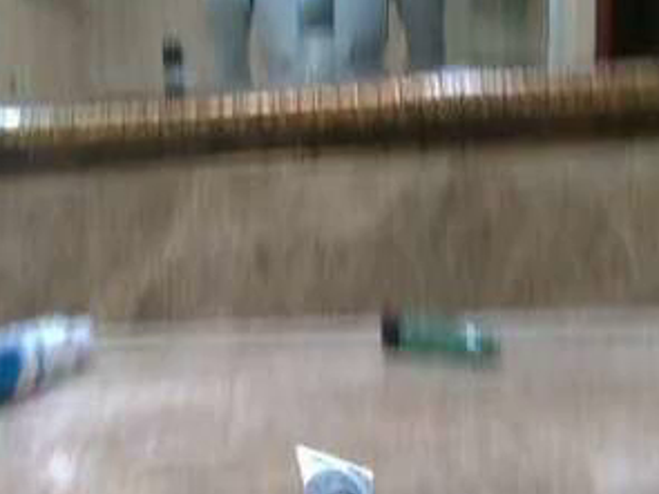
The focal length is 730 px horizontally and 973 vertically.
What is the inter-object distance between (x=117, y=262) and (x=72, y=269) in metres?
0.050

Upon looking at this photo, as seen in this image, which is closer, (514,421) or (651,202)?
(514,421)

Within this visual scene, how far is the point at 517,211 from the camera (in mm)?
718

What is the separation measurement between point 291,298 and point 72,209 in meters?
0.242

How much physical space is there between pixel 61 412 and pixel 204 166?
271 mm

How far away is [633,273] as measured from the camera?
71.0 centimetres

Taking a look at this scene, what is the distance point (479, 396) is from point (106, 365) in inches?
13.11

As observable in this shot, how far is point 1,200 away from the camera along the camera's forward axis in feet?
2.537

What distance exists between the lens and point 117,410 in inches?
20.96

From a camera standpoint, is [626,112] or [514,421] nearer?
[514,421]

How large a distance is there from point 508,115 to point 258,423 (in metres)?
0.352

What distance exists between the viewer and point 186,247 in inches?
29.68

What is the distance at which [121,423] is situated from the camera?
1.675ft

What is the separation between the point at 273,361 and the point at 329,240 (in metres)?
0.134

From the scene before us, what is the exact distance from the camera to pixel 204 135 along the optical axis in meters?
0.737

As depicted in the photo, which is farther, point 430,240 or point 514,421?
point 430,240

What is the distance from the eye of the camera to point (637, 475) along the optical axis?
39.8 centimetres

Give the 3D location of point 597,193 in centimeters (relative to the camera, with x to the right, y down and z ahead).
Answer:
(25.5, -3.7, 70.9)

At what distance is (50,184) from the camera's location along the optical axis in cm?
76.6

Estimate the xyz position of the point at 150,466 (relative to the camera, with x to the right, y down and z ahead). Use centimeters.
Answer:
(-10.9, 10.0, 43.2)

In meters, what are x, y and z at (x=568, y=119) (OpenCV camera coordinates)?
(0.223, -0.088, 0.701)
